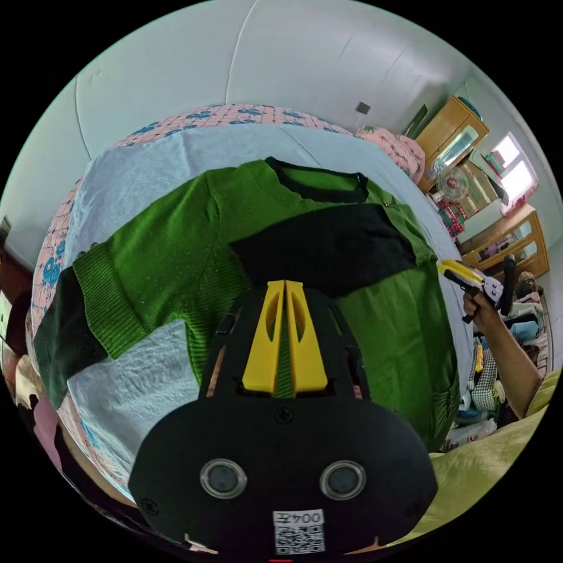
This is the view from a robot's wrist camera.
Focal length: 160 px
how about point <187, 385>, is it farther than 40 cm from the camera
No.
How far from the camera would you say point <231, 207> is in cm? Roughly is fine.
25 cm.
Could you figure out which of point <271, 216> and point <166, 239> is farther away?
Point <271, 216>.
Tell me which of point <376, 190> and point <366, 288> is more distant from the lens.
Point <376, 190>.
